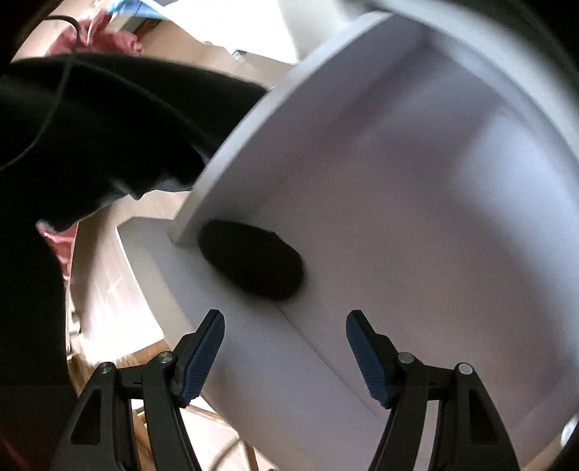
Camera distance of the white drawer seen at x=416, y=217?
6.0 in.
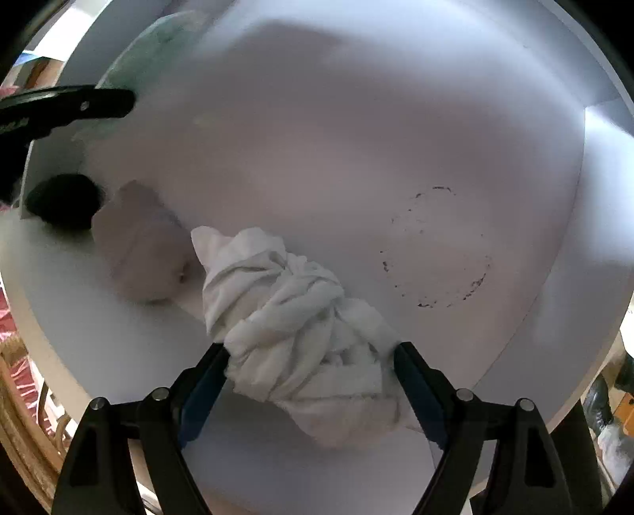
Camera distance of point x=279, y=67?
4.9 in.
